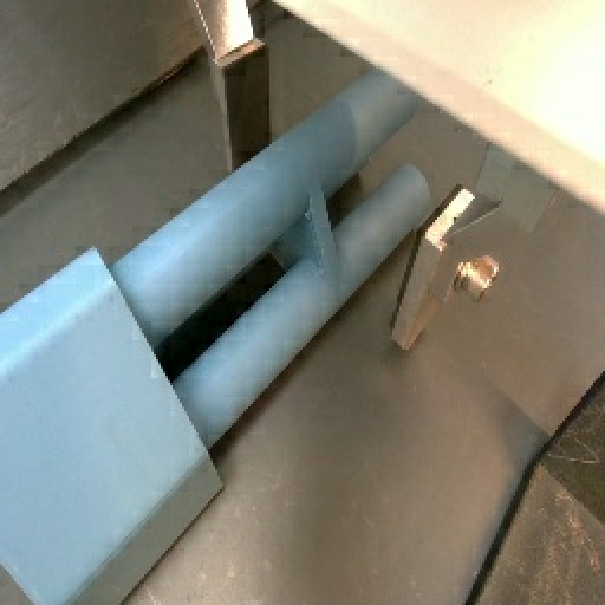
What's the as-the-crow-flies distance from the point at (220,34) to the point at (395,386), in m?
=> 0.114
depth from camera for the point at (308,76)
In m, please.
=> 0.198
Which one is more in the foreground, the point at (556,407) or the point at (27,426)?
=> point at (27,426)
